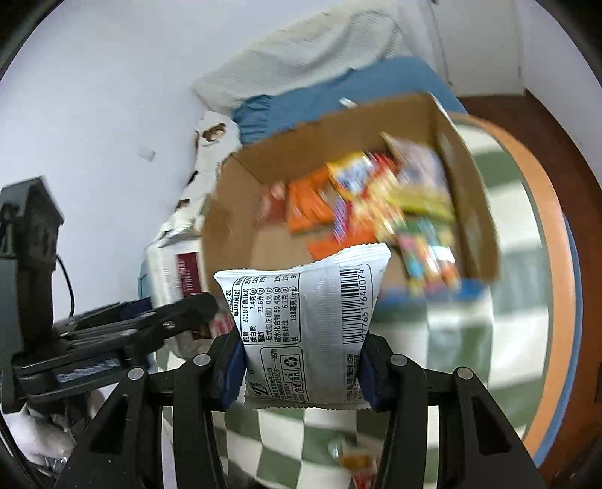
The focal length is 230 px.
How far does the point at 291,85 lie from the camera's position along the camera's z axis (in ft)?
4.113

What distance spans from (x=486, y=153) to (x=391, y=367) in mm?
328

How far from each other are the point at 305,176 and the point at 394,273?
9.06 inches

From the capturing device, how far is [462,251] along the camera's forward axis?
20.3 cm

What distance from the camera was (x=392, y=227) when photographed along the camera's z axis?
0.819ft

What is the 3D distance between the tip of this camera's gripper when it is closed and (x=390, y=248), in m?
0.180

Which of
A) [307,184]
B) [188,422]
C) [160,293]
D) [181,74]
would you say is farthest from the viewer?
[181,74]

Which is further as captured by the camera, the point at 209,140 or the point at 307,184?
the point at 209,140

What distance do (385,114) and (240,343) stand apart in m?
0.312

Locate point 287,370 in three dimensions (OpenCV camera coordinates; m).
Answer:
(-0.004, 0.049, 0.089)

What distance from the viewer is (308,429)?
26.1 cm

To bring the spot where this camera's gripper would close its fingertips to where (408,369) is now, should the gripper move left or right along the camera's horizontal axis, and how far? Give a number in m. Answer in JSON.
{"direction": "right", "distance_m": 0.037}

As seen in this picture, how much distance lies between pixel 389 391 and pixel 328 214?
27.4 centimetres

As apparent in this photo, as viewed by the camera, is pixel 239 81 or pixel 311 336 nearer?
pixel 311 336

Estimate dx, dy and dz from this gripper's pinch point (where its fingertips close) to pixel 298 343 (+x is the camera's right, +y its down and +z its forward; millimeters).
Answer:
(-1, -1, -42)

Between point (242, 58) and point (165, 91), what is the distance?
548 mm

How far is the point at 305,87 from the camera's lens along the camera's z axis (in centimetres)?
121.4

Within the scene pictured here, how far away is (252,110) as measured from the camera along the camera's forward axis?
1.330 metres

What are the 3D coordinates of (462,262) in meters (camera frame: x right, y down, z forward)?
(0.174, 0.009, 0.201)

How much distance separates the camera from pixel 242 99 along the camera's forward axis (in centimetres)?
136.9

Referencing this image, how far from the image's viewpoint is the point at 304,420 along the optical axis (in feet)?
0.880

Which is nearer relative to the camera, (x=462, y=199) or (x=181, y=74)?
(x=462, y=199)

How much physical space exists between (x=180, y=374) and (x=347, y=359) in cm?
6.4

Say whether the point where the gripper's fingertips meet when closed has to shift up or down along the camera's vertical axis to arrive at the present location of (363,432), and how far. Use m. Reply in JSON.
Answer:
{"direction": "down", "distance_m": 0.191}

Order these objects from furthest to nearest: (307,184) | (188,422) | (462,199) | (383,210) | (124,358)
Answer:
(307,184)
(383,210)
(462,199)
(124,358)
(188,422)

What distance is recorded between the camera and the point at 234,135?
124.4 cm

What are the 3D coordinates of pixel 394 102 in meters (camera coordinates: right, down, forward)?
(0.124, -0.196, 0.235)
